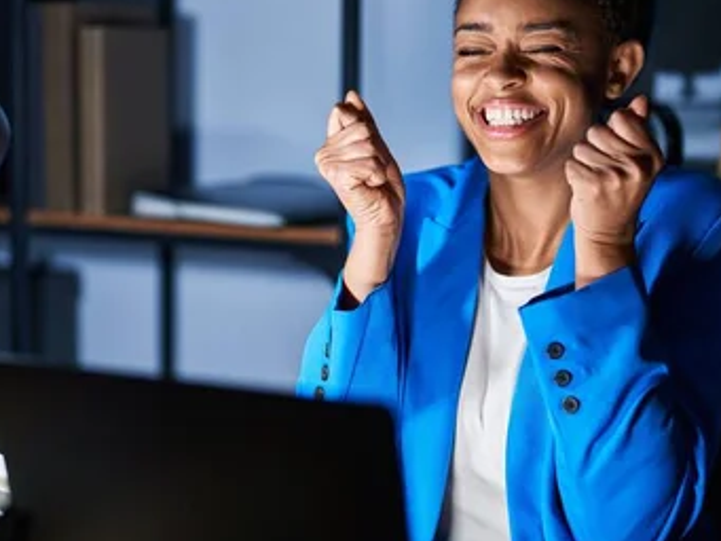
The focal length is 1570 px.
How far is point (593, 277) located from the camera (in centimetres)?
149

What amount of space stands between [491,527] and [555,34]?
514mm

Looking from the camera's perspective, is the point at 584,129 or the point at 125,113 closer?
the point at 584,129

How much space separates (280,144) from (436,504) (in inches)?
49.4

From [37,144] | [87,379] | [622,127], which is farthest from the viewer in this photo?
[37,144]

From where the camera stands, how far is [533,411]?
153cm

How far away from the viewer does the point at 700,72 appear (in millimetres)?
2372

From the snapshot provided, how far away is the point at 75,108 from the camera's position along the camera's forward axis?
2.55m

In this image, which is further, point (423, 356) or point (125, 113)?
point (125, 113)

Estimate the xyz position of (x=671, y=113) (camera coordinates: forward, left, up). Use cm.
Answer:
(222, -44, 22)

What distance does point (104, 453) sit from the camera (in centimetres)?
100

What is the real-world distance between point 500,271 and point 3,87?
128 centimetres

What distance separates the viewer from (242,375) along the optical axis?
2782 millimetres

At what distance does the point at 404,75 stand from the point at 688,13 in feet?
1.58

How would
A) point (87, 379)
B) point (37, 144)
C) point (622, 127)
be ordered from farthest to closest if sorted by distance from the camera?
1. point (37, 144)
2. point (622, 127)
3. point (87, 379)

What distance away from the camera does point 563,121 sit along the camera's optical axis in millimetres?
1657

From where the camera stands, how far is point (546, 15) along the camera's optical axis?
1636mm

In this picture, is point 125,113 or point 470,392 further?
point 125,113

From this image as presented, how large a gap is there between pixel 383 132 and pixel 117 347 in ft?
2.25

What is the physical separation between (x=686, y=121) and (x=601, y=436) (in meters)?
1.05

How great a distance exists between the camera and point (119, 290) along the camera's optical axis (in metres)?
2.90

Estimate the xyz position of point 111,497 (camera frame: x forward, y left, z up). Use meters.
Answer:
(1.01, 0.16, -0.15)

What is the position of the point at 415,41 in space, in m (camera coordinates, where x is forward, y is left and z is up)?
(2.58, -0.09, 0.38)
